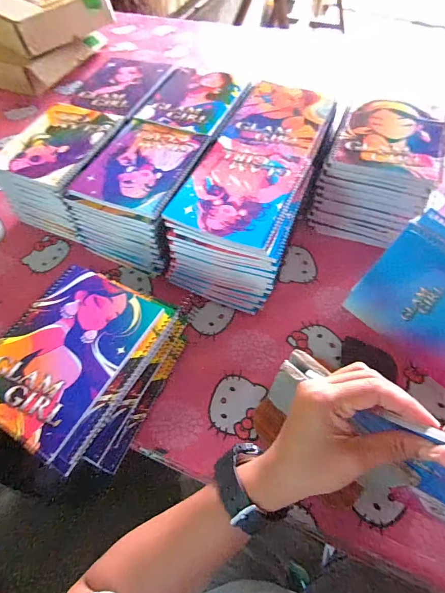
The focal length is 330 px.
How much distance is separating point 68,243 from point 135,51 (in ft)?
2.477

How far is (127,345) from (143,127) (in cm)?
40.5

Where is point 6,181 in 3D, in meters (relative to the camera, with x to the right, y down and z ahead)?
(-0.364, -0.193, 0.538)

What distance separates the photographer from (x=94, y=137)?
0.560 meters

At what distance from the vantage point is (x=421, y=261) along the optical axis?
17.05 inches

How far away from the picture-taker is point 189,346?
47.6 cm

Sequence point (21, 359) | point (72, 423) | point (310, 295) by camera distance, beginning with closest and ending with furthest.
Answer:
1. point (72, 423)
2. point (21, 359)
3. point (310, 295)

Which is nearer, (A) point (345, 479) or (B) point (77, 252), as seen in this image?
(A) point (345, 479)

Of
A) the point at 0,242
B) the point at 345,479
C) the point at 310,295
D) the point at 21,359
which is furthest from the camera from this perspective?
the point at 0,242

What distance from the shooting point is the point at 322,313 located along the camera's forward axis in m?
0.516

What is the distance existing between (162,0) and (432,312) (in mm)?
2253

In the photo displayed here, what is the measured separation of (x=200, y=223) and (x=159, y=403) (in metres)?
0.246

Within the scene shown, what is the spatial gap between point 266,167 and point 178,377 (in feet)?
1.110

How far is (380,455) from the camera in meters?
0.217

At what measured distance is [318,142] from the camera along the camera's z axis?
1.804 feet

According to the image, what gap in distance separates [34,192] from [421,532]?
0.696 meters

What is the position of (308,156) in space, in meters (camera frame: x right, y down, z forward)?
(0.130, -0.215, 0.535)

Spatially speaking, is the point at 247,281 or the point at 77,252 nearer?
the point at 247,281

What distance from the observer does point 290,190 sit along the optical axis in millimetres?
481

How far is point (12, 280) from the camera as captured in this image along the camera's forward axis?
0.543 metres

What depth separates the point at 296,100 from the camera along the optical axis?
0.608m

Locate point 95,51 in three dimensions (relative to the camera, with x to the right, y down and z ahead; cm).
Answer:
(-36.6, -69.4, 95.2)

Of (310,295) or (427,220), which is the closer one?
(427,220)
